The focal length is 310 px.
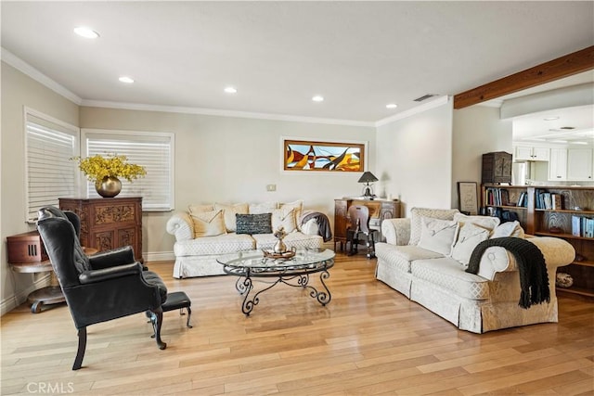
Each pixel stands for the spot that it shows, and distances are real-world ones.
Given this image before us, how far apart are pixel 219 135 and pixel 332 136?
216 centimetres

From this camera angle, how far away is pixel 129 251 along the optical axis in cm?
283

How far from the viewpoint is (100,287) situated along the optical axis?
217 centimetres

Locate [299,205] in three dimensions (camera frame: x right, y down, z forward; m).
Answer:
(0.04, 0.13, 5.21)

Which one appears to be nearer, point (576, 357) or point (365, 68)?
point (576, 357)

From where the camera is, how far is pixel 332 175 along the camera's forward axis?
6.02 m

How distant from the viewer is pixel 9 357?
7.32ft

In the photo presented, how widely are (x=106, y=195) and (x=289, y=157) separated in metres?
3.02

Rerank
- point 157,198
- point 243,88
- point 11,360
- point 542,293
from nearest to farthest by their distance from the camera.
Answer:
point 11,360 < point 542,293 < point 243,88 < point 157,198

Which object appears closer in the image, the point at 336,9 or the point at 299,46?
the point at 336,9

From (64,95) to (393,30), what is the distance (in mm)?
4314

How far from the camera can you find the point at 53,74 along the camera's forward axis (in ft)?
11.8

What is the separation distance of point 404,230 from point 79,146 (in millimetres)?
4934

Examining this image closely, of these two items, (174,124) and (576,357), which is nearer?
(576,357)

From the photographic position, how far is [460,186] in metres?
4.40

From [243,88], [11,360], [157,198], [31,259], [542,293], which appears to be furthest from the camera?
[157,198]

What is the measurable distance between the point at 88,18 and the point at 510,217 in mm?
5266

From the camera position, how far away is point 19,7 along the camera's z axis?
2.25 m

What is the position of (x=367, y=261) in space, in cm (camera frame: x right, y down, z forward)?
(118, 106, 512)

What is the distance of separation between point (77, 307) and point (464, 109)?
197 inches

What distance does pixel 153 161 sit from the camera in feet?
16.6

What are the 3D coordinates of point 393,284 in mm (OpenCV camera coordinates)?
(1176, 1047, 3701)

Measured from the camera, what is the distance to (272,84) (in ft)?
12.9
